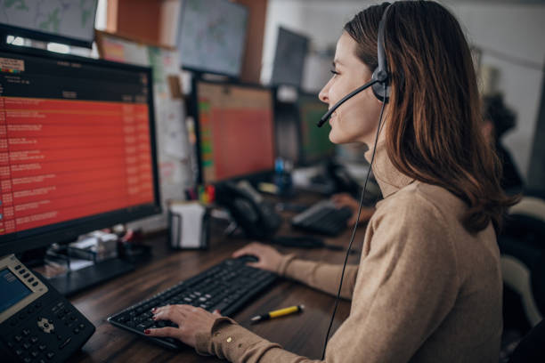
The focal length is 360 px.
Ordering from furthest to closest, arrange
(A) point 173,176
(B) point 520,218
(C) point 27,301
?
(B) point 520,218, (A) point 173,176, (C) point 27,301

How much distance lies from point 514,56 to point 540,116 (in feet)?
4.87

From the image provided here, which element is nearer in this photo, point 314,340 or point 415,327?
point 415,327

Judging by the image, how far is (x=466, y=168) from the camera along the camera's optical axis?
23.5 inches

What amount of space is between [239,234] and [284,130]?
0.96m

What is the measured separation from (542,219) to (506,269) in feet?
0.97

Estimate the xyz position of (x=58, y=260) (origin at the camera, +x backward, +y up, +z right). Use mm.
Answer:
(-902, -199, -540)

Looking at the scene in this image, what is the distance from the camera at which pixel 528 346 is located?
618 millimetres

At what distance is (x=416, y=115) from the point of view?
1.97 feet

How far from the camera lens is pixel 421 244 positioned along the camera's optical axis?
49 centimetres

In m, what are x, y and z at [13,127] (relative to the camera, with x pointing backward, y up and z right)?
(-0.70, 0.10, -0.50)

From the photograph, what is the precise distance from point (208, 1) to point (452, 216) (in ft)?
4.37

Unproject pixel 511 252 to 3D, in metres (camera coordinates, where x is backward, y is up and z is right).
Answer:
(-1.79, -0.35, 1.20)

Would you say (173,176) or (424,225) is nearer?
(424,225)

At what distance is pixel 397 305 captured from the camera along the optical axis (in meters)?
0.48

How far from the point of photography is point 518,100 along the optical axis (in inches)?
160

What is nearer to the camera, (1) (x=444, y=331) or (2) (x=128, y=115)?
(1) (x=444, y=331)

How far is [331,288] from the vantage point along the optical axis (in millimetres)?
845

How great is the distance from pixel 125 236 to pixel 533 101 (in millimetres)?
4593

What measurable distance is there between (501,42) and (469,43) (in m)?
4.20

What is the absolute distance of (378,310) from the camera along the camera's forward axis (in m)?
0.49

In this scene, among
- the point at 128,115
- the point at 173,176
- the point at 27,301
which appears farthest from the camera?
the point at 173,176

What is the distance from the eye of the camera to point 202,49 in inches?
59.0
